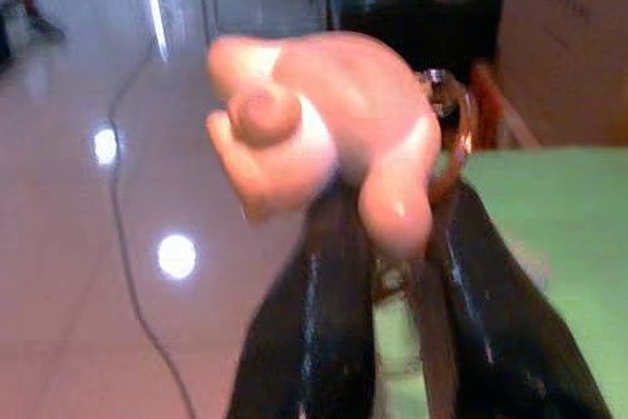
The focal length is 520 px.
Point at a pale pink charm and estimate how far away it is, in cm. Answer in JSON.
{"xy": [329, 104], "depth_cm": 9.1}
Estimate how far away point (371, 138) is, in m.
0.087
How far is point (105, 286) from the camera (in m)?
0.977
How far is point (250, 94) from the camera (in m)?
0.091
